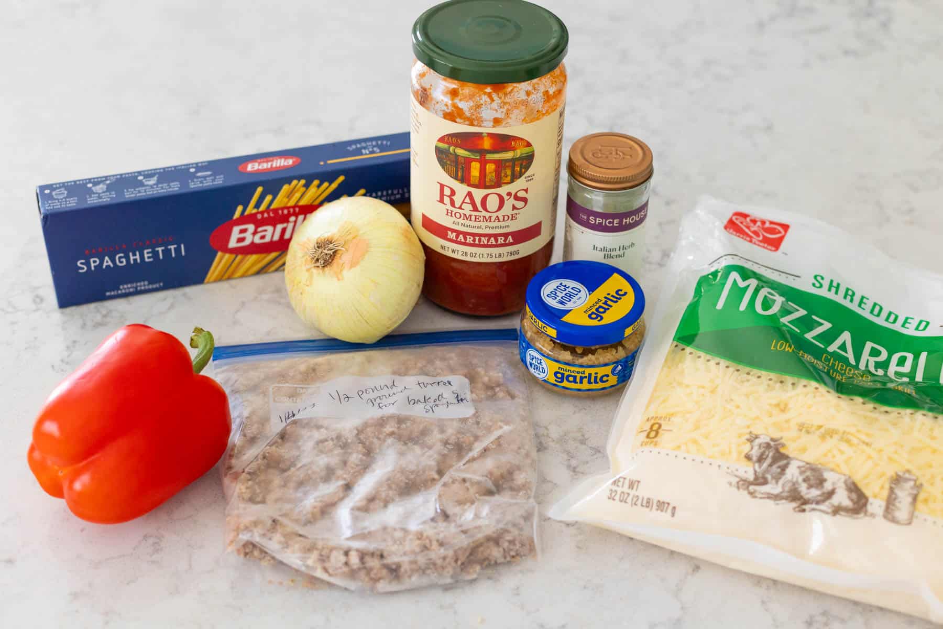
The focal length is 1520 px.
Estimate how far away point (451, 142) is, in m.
0.846
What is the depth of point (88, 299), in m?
0.937
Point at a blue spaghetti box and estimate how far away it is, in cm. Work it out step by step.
Location: (203, 215)
Opposite edges: (50, 255), (406, 164)
Apparent size = sqrt((406 - 50)**2 + (255 - 164)**2) = 367 px
True size ~ 22.4 cm
Distance = focal length * true size / apparent size = 1520 * 22.4 / 367 = 92.8 cm
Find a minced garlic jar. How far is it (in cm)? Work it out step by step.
Location: (582, 327)
Opposite edges: (570, 393), (595, 262)
Apparent size = sqrt((595 - 570)**2 + (393 - 262)**2) = 133 px
True size ~ 7.5 cm
Distance = focal length * true size / apparent size = 1520 * 7.5 / 133 = 85.7 cm
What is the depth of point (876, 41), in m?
1.192
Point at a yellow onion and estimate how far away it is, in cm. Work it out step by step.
Location: (354, 270)
Opposite edges: (341, 339), (368, 198)
Apparent size = sqrt((368 - 341)**2 + (339 - 198)**2) = 144 px
True size ~ 8.3 cm
Distance = focal length * true size / apparent size = 1520 * 8.3 / 144 = 87.6 cm
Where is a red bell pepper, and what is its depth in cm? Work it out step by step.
Location: (130, 426)
Opposite edges: (55, 496), (211, 351)
Apparent size = sqrt((211 - 55)**2 + (496 - 351)**2) = 213 px
True size ~ 11.1 cm
Distance = focal length * true size / apparent size = 1520 * 11.1 / 213 = 79.2 cm
